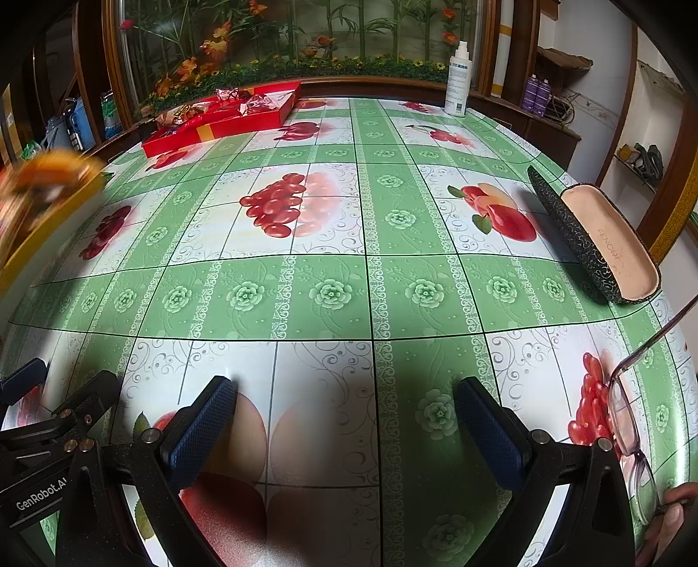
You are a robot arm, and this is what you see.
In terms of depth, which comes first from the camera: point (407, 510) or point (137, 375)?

Out of point (407, 510) and point (137, 375), closest to the camera is point (407, 510).

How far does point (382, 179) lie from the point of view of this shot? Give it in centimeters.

The distance between the lens and point (382, 179) is 22.5 cm.

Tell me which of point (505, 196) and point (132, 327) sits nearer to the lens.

Of point (505, 196) and point (132, 327), nearest the camera position is point (132, 327).

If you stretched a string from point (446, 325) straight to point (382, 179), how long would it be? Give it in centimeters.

Straight-line distance, point (446, 325) to point (382, 179): 15.5 cm.

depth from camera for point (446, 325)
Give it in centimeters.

In camera coordinates, point (446, 325) has a depth of 13.4 cm.

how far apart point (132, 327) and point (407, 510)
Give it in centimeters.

The Euclidean distance from point (132, 327) to point (407, 510) measures 18.3 cm.

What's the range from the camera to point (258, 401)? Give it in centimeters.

Point (258, 401) lies at roughly 11.1 cm from the camera.

